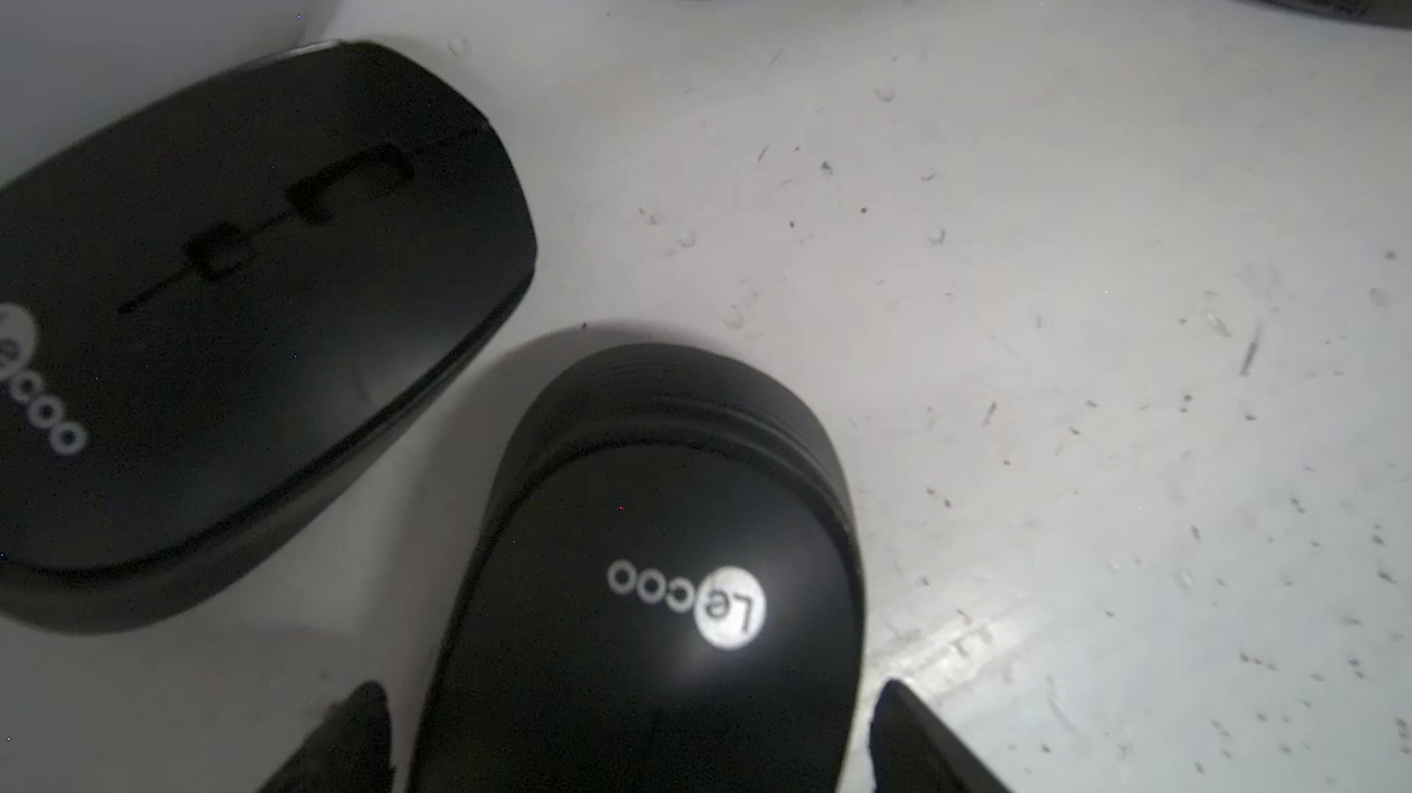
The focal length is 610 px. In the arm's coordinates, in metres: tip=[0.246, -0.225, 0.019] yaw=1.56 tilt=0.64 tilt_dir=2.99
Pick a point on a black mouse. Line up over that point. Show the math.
Black mouse: pixel (656, 633)
Where the gripper would land: (626, 709)
Gap right in the picture ≈ 0.002 m
Gap up in the picture ≈ 0.016 m
Picture right, in the arm's axes = (cos(yaw), sin(yaw)) = (cos(1.56), sin(1.56)) = (0.011, 1.000)
Picture up, in the arm's axes = (-sin(yaw), cos(yaw)) = (-1.000, 0.011)
Move = gap right * picture right + gap up * picture up = 0.002 * (0.011, 1.000) + 0.016 * (-1.000, 0.011) = (-0.016, 0.002) m
Goal = tip + move = (0.246, -0.225) + (-0.016, 0.002) = (0.230, -0.223) m
Length of the move = sqrt((-0.016)^2 + 0.002^2) = 0.016 m
Lined up before the move (within 0.02 m)? 0.016 < 0.02, so yes
